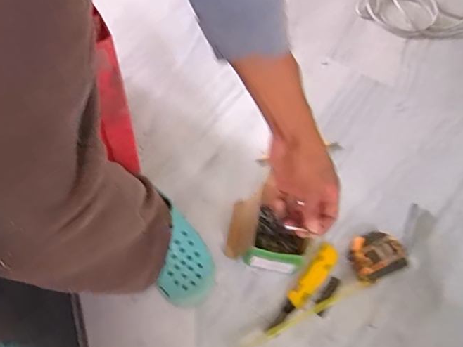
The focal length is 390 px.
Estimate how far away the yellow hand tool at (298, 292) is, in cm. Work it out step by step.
Edge pixels: (328, 243), (268, 330)
Real size across the line of sight ≈ 18.2 cm
Size in the image = sqrt((328 - 268)^2 + (330 - 243)^2) = 106 px
Depth = focal length * real size / size in the image = 390 * 18.2 / 106 = 67.0 cm
